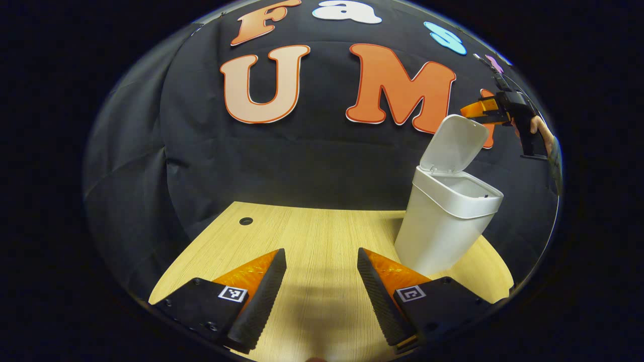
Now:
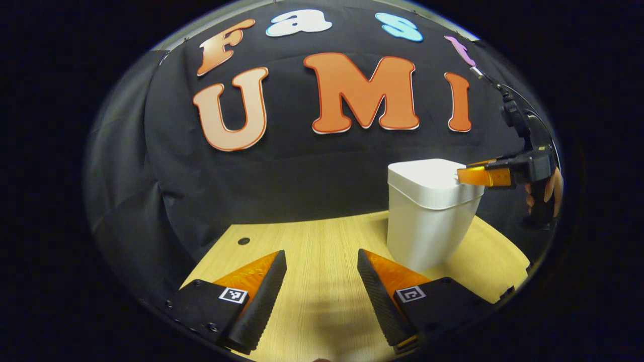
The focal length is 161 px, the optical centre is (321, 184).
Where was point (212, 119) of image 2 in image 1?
[237, 89]
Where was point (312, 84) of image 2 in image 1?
[355, 71]
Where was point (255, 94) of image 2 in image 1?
[292, 69]
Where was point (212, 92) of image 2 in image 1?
[243, 62]
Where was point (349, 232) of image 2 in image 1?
[358, 227]
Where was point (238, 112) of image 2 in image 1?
[268, 85]
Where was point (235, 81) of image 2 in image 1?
[272, 54]
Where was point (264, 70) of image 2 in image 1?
[306, 48]
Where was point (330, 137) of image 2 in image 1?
[361, 126]
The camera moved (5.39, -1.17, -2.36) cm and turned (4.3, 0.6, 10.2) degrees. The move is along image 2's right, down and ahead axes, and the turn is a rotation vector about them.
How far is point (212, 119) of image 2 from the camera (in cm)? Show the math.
Match in image 1: (237, 89)
Lens distortion: too large to triangulate
Estimated depth ≈ 44.3 cm
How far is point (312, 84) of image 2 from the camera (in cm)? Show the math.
Match in image 1: (355, 71)
Lens distortion: too large to triangulate
Estimated depth ≈ 40.2 cm
